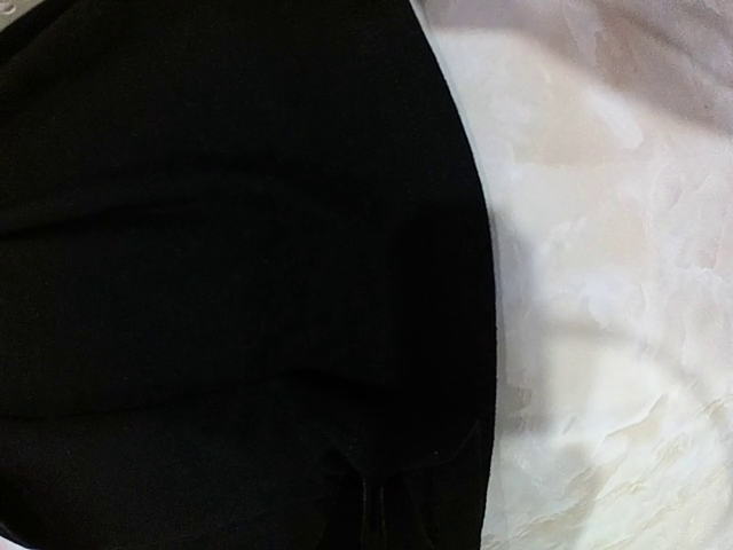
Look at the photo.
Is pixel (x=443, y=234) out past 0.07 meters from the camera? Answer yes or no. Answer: yes
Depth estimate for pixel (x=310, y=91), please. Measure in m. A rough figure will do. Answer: 0.10
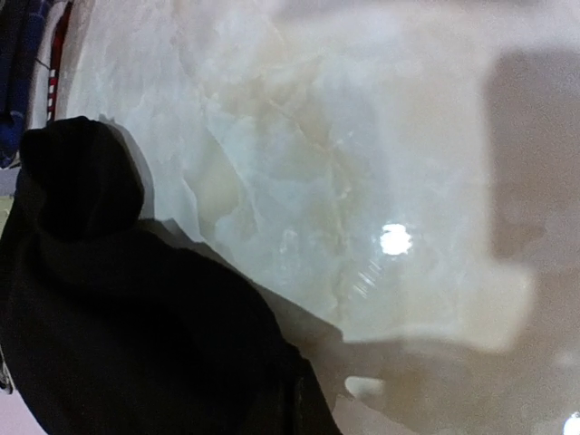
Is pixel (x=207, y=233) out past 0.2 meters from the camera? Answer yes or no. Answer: no
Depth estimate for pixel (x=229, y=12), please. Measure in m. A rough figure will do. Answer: 0.11
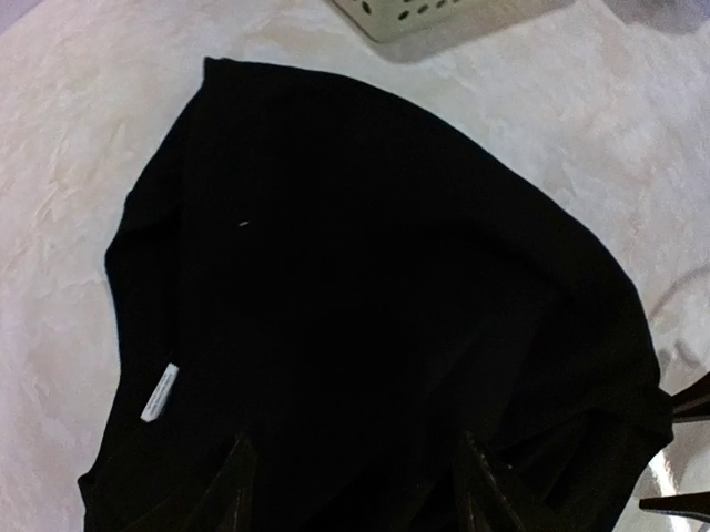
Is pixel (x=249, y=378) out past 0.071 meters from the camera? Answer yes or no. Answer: yes
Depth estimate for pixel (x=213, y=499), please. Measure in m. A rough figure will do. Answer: 0.07
